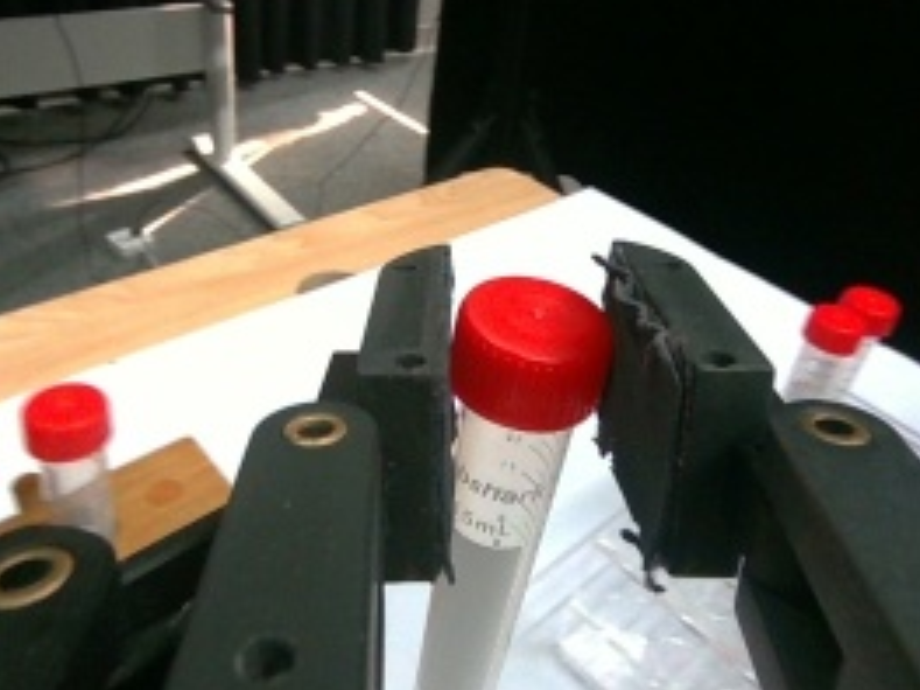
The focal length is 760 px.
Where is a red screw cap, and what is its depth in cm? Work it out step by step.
Location: (64, 415)
Edges: (61, 388), (73, 460)
Apparent size = √((73 - 61)² + (460 - 388)²) = 73 px
True size ≈ 1.9 cm
Depth = focal length · true size / apparent size = 760 · 1.9 / 73 = 19.8 cm
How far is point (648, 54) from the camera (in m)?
1.328
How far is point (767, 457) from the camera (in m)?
0.068
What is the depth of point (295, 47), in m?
2.332
